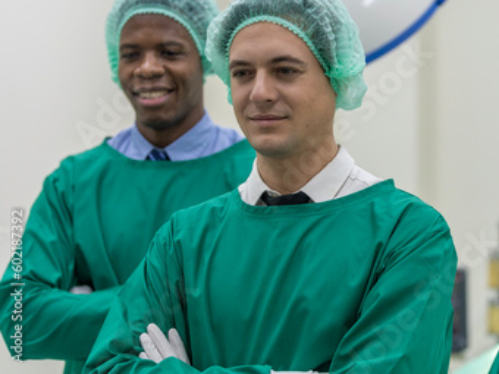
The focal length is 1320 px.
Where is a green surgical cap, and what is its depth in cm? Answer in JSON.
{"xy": [306, 24], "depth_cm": 210.7}
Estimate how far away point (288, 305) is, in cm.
205.6
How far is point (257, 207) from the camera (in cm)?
215.1
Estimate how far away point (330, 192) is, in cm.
212.6
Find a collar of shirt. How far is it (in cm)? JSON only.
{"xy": [178, 147], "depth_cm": 268.0}
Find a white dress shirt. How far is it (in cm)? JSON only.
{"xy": [319, 184], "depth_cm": 212.5}
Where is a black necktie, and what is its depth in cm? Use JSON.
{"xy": [285, 198], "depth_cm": 214.7}
